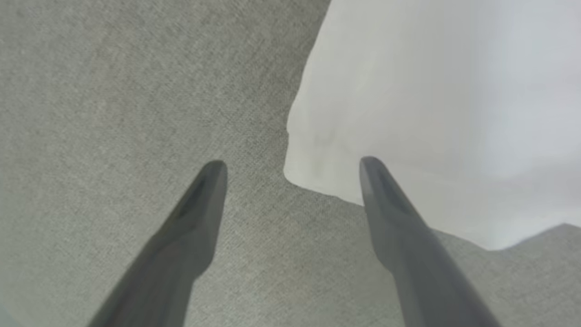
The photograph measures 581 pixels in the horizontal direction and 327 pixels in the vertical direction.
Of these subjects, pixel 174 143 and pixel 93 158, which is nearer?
pixel 174 143

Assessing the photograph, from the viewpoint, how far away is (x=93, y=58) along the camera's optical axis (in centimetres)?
15.2

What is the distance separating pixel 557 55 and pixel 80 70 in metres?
0.191

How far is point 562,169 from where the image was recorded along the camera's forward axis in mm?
112

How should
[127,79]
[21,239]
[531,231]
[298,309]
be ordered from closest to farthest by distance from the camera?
1. [531,231]
2. [127,79]
3. [298,309]
4. [21,239]

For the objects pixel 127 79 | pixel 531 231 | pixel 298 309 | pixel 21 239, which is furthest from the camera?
pixel 21 239

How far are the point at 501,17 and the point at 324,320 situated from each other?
154 millimetres

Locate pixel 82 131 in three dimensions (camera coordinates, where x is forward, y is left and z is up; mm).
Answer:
(172, 104, 16)

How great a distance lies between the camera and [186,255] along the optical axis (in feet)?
0.263

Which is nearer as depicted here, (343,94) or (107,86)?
(343,94)

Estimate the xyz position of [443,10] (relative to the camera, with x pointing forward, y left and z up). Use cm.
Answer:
(10.2, -4.9, 4.9)

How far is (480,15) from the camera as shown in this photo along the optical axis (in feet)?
0.325

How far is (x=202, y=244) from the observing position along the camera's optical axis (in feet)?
0.283

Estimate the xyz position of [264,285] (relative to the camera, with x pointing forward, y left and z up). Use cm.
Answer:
(17.5, 1.3, -6.2)

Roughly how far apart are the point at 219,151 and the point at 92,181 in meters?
0.082

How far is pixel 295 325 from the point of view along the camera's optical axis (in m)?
0.181

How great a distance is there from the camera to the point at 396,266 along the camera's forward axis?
0.076 meters

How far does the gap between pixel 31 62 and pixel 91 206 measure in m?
0.080

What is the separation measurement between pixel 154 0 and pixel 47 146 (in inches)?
4.30

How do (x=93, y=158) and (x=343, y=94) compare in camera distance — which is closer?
(x=343, y=94)

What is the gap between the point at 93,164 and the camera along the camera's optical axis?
0.585 ft

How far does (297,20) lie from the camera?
117 mm

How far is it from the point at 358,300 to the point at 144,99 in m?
0.135
